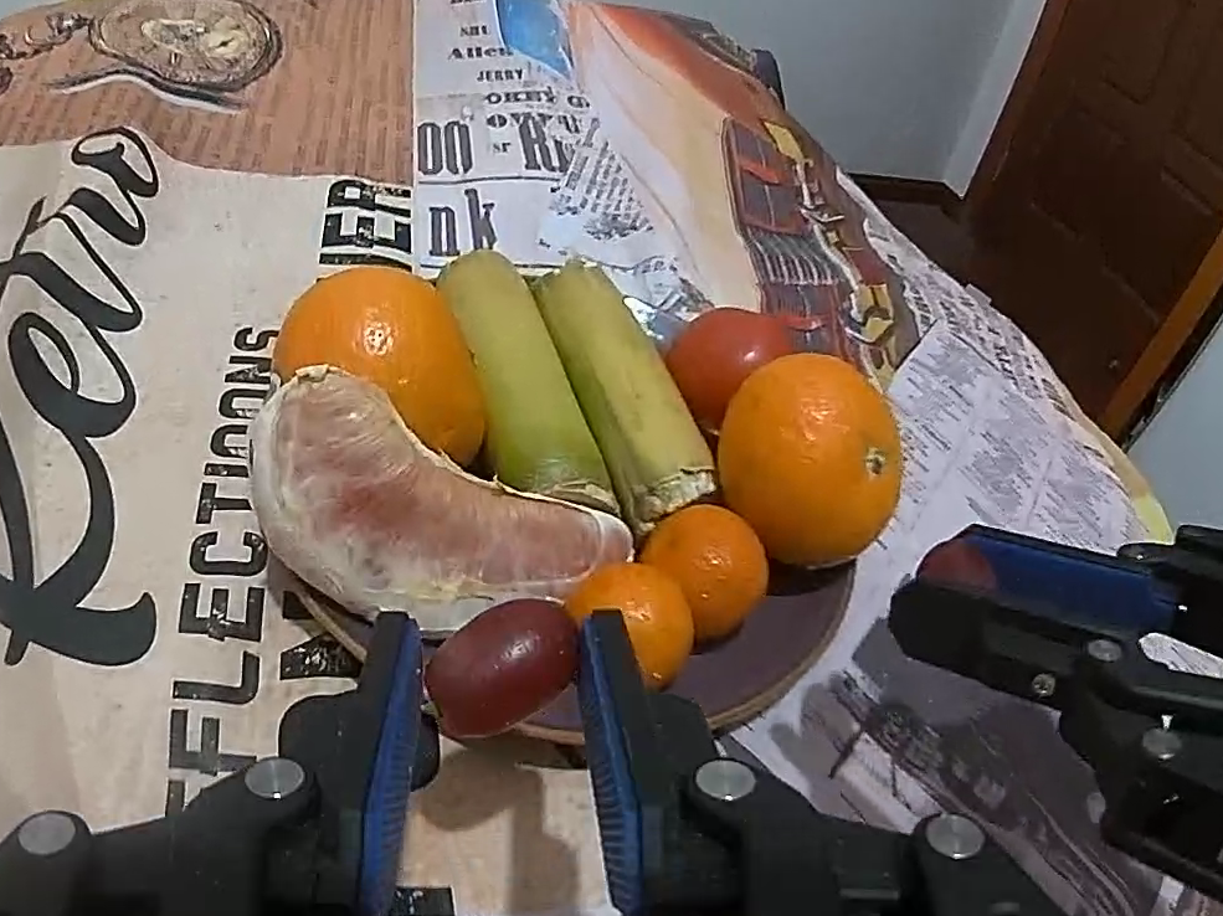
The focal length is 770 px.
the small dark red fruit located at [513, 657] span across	1.8 cm
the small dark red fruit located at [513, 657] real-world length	2.7 cm
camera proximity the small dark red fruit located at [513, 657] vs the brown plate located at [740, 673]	The small dark red fruit
